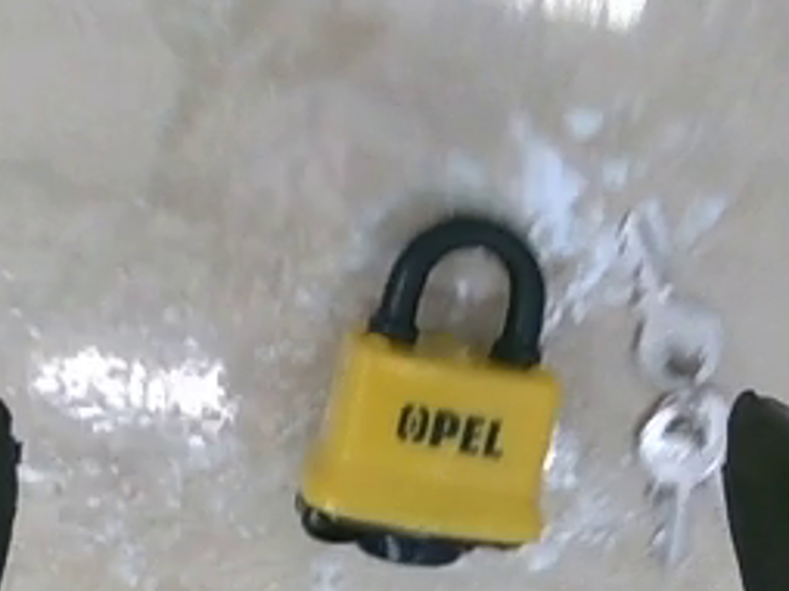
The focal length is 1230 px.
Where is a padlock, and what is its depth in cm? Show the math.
Position in the image: (427, 461)
Opposite edges: (407, 561), (492, 220)
Apparent size = sqrt((492 - 407)^2 + (561 - 220)^2) = 351 px
True size: about 7.0 cm
Distance from the camera = focal length * true size / apparent size = 1230 * 7.0 / 351 = 24.5 cm
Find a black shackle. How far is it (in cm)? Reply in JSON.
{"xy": [455, 234], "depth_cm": 24.4}
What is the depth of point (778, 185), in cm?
25.9
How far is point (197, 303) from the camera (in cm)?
25.8
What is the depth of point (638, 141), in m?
0.26
